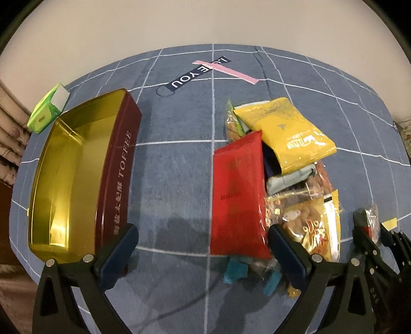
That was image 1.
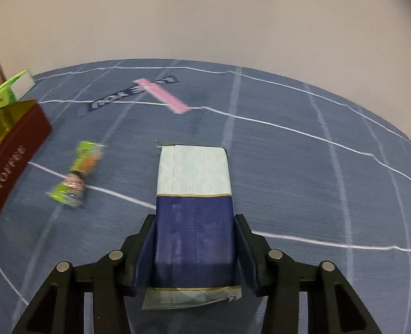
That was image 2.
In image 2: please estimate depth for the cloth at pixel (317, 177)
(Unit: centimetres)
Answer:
approximately 15.4 cm
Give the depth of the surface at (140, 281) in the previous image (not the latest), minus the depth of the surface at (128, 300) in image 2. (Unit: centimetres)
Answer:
4.7 cm
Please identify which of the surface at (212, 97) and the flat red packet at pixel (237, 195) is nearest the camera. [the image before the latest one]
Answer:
the flat red packet at pixel (237, 195)
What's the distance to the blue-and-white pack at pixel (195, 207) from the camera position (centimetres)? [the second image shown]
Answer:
approximately 11.4 cm
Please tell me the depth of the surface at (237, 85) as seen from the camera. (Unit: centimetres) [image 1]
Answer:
approximately 21.3 cm
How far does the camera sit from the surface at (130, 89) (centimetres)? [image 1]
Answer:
approximately 23.9 cm
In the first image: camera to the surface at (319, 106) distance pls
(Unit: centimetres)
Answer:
approximately 19.0 cm
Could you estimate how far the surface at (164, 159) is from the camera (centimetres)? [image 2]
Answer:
approximately 13.7 cm
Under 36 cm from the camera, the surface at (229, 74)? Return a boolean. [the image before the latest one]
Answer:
true
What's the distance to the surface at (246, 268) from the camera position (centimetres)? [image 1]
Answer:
approximately 11.4 cm
